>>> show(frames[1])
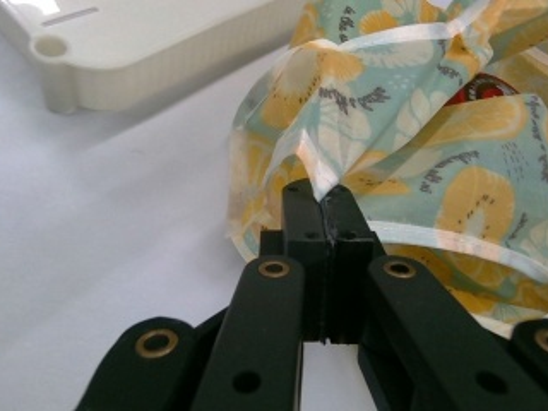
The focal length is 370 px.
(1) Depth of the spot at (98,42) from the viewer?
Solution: 22.1 centimetres
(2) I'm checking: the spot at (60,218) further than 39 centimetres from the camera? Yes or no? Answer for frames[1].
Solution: No
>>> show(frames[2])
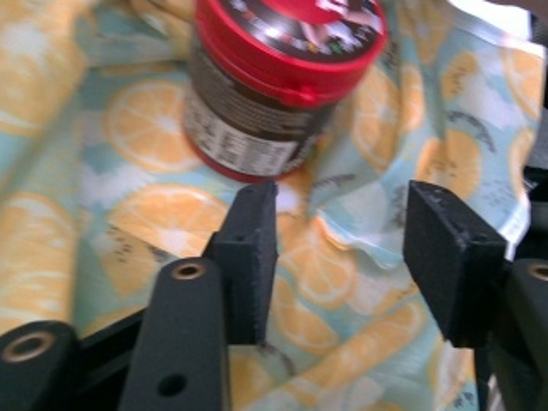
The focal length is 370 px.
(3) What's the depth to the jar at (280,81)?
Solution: 11.4 centimetres
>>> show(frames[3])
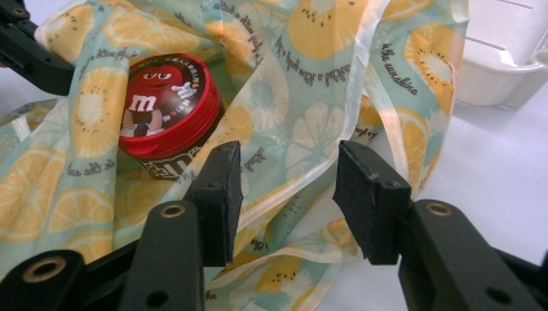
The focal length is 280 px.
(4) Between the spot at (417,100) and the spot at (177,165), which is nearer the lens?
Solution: The spot at (417,100)
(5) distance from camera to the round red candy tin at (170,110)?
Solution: 13.9 centimetres
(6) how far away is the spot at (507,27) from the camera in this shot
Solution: 23.6 centimetres
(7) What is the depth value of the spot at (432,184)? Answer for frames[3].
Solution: 17.6 centimetres
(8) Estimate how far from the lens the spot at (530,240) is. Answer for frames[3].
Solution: 15.1 centimetres
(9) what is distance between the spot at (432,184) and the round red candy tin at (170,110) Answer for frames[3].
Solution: 16.1 centimetres
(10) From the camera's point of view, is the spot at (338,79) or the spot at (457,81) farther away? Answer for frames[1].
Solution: The spot at (457,81)
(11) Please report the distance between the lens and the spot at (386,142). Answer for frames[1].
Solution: 12.4 centimetres
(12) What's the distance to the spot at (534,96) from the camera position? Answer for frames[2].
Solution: 16.0 centimetres
